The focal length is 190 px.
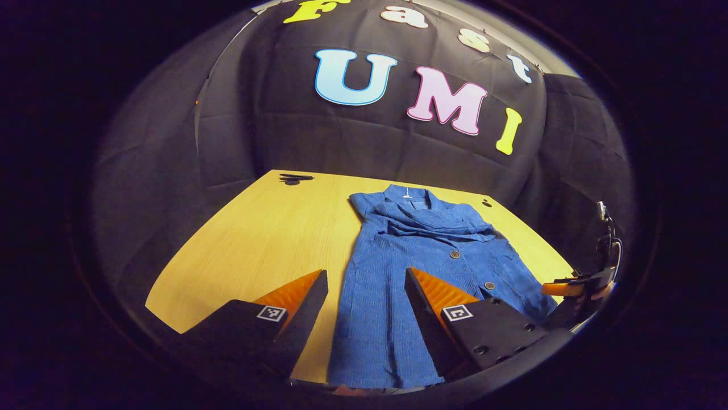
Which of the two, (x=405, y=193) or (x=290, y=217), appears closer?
(x=290, y=217)

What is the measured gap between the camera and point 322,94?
21.05 inches

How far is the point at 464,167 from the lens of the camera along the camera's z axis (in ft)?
2.57

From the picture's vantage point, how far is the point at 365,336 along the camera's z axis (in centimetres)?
18.2

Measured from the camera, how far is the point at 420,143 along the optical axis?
69.7 centimetres

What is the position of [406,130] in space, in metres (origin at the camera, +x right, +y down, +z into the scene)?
(0.168, -0.360, 0.661)

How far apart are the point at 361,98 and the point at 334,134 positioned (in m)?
0.19

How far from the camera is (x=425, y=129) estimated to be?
0.66 meters

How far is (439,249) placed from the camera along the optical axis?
0.36m

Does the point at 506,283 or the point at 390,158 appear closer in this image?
the point at 506,283

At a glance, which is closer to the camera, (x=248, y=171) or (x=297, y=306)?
(x=297, y=306)

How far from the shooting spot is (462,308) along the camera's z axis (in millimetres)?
73

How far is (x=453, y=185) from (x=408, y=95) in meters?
0.53

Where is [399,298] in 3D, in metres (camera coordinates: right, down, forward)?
(0.052, 0.155, 0.244)

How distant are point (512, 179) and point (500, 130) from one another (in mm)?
385

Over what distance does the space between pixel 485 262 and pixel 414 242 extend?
178 mm

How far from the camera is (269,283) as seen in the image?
0.782 ft

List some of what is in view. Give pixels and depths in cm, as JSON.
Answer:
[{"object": "blue buttoned garment", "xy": [402, 247], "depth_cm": 35.5}, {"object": "wooden table", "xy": [267, 239], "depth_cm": 32.9}]
